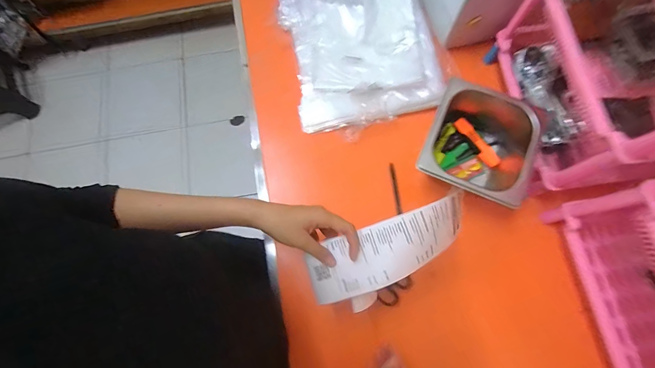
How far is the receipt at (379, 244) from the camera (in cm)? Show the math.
Endpoints: (310, 280), (460, 221)
Physical size ≈ 21.3 cm
Apparent size = √((460 - 310)² + (280 - 221)²) = 161 px
Focal length ≈ 320 px
Depth = focal length × physical size / apparent size = 320 × 21.3 / 161 = 42.3 cm
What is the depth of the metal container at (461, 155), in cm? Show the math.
Endpoints: (433, 122), (534, 162)
Physical size ≈ 18.6 cm
Apparent size = √((534 - 433)² + (162 - 122)²) = 109 px
Depth = focal length × physical size / apparent size = 320 × 18.6 / 109 = 54.6 cm
